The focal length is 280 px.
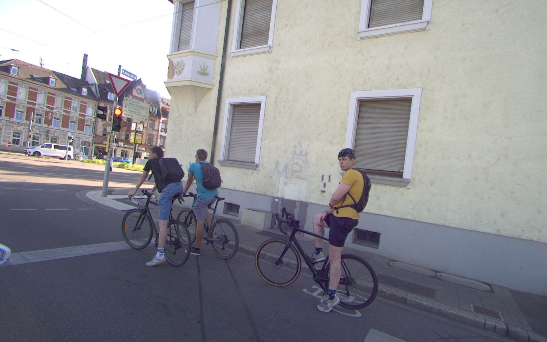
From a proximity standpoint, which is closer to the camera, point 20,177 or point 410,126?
point 410,126

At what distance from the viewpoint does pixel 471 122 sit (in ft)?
18.3

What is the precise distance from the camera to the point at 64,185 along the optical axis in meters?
12.0

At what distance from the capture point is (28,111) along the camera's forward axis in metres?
45.9

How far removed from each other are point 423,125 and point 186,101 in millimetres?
7377

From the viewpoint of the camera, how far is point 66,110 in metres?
50.2

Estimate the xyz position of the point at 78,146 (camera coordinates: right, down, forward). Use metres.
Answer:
(-36.55, -5.82, 52.36)

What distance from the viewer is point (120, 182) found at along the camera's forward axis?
56.0ft

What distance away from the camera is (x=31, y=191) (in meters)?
9.51

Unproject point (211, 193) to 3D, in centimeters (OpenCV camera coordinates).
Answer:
(-114, 25, 508)

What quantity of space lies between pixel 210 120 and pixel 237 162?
1777 mm

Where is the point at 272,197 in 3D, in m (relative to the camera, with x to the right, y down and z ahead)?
(-0.07, 0.49, 7.77)

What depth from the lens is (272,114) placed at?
797 centimetres

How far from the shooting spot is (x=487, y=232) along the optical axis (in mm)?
5353

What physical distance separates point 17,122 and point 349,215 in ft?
194

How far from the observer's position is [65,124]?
50.3 metres

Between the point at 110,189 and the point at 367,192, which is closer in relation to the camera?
the point at 367,192

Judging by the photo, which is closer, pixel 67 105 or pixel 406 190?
pixel 406 190

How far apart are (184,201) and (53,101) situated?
5885 centimetres

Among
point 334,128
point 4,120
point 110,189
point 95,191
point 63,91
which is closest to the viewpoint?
point 334,128

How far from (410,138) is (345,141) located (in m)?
1.44

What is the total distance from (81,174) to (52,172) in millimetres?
1775

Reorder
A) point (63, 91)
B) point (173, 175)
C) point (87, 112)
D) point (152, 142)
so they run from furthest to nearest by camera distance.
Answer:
point (152, 142), point (87, 112), point (63, 91), point (173, 175)
